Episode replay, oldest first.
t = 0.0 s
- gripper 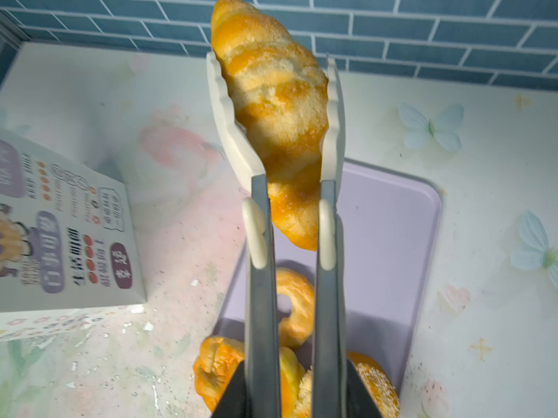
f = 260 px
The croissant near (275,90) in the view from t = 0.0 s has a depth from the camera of 0.131 meters.
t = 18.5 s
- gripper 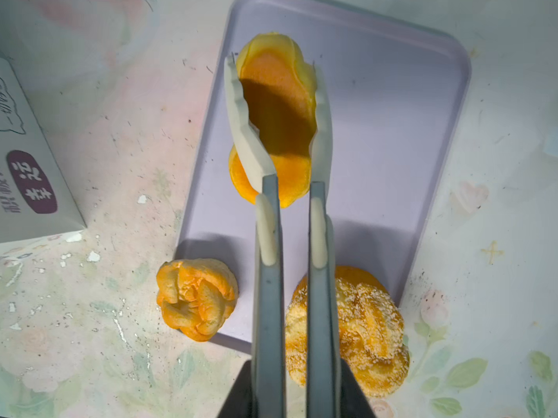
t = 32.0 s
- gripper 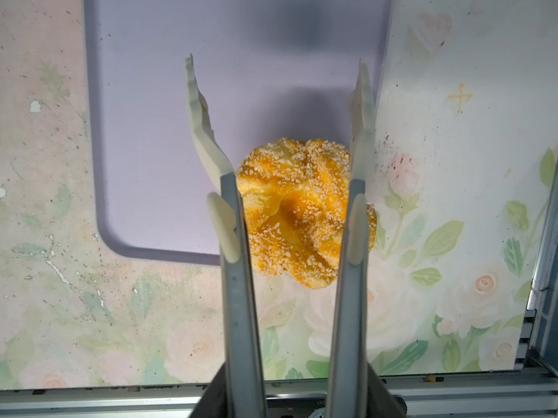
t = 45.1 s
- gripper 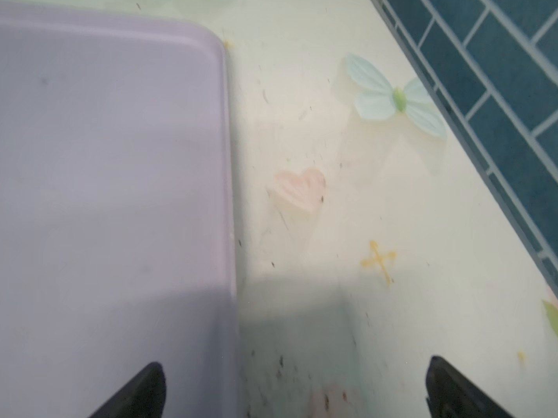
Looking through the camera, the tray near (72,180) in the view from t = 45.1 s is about 0.156 meters away.
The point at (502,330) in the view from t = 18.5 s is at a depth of 0.297 meters.
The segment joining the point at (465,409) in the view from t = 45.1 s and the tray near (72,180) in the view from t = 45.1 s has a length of 0.200 meters.
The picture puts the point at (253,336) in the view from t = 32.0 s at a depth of 0.075 meters.
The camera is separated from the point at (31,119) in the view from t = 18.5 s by 0.339 meters.
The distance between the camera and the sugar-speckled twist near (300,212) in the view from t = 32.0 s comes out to 0.236 meters.
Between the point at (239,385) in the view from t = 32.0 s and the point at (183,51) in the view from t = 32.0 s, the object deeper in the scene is the point at (183,51) in the view from t = 32.0 s.
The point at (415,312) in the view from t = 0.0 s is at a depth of 0.359 meters.
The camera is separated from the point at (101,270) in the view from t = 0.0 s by 0.366 meters.
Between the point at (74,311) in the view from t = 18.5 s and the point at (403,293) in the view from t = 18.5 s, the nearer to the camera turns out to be the point at (403,293) in the view from t = 18.5 s.
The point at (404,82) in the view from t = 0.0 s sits 0.469 meters from the camera.
